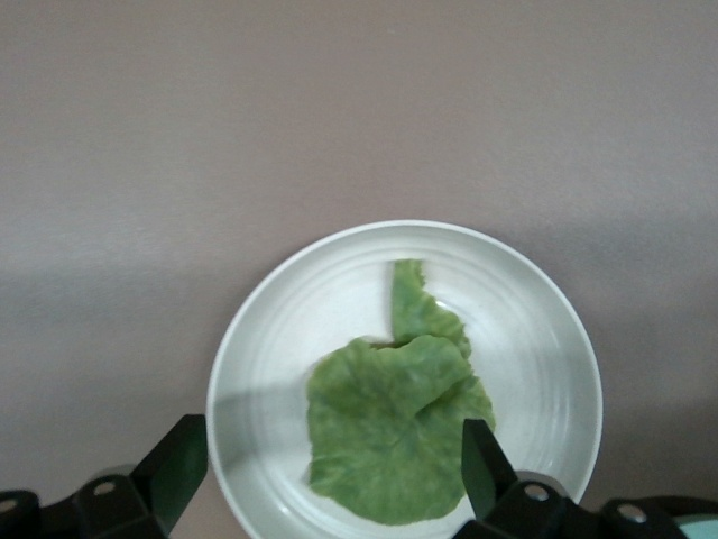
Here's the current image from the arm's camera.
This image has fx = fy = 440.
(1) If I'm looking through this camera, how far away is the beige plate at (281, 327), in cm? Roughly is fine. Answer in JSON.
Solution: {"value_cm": 22}
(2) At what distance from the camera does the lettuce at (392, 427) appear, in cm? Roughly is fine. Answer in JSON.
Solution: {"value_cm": 23}
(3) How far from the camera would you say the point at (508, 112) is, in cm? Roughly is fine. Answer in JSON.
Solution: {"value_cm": 23}
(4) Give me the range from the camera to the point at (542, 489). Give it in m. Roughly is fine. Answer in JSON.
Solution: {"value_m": 0.10}
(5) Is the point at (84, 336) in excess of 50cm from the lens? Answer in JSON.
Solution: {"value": false}
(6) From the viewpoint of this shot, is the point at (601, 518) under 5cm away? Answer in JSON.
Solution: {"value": false}
